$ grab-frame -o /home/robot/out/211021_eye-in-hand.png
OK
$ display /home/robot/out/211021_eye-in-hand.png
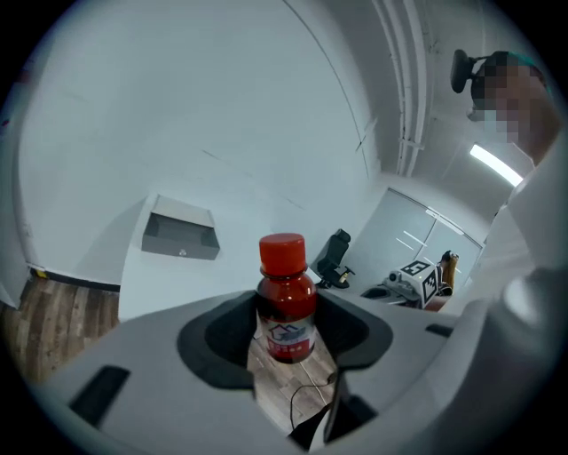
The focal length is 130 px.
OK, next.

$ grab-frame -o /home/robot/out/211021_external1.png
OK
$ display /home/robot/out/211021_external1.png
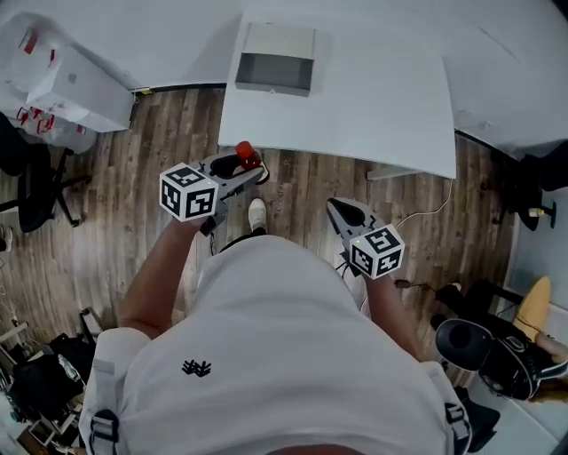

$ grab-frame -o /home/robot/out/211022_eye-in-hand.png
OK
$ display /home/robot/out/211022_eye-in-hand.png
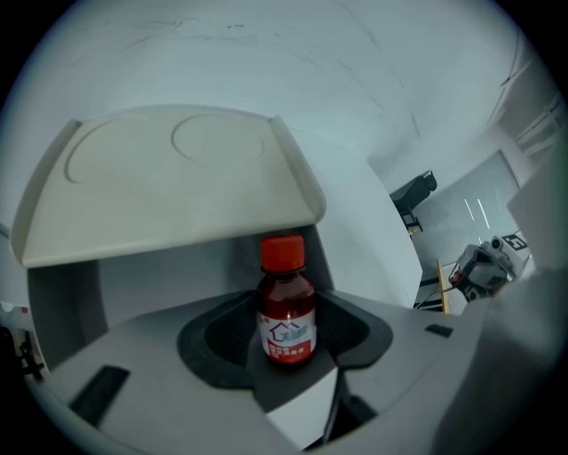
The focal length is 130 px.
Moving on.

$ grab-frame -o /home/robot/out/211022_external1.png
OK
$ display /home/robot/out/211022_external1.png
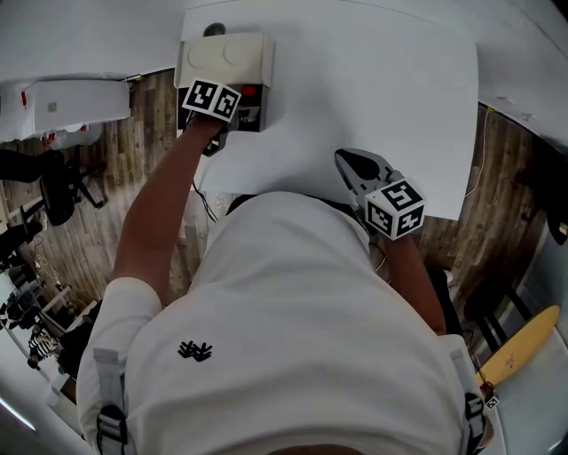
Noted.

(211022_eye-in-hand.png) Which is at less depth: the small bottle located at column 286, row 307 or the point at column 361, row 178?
small bottle located at column 286, row 307

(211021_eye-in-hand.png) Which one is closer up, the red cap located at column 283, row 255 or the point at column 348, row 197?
red cap located at column 283, row 255

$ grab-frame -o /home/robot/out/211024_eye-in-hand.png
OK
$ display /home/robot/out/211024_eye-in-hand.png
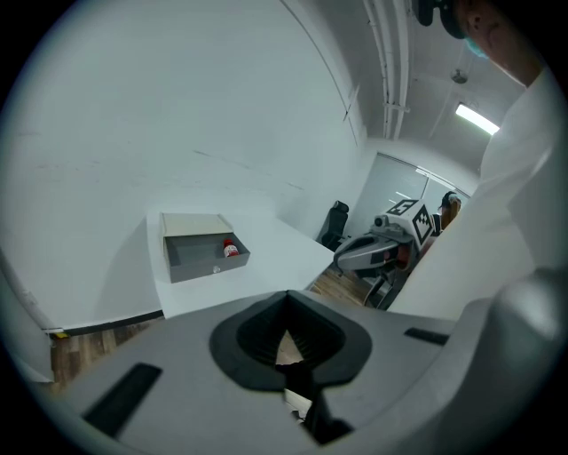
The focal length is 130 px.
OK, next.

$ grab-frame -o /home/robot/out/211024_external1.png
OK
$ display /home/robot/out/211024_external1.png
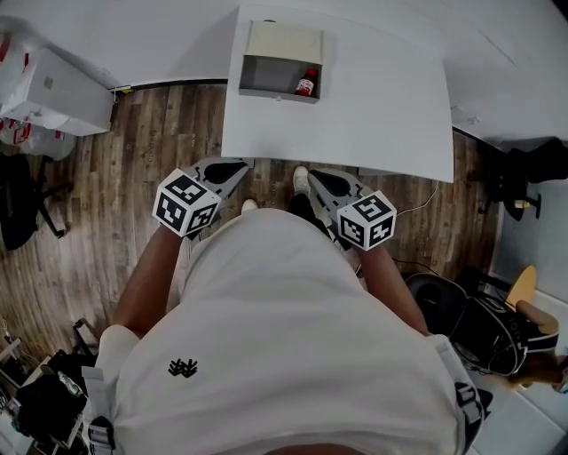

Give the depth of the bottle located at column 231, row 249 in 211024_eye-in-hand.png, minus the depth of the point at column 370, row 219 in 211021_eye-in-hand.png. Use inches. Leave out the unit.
-75.3

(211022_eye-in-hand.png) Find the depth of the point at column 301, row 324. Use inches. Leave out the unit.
3.3

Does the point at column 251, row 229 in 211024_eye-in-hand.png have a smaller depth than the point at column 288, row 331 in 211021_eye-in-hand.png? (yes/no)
No.

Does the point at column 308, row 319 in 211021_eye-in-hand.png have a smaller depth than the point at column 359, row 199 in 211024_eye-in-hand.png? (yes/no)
Yes.

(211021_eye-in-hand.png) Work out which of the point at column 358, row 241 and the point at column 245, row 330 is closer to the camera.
point at column 245, row 330

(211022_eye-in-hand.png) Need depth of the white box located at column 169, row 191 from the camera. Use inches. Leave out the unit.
2.5

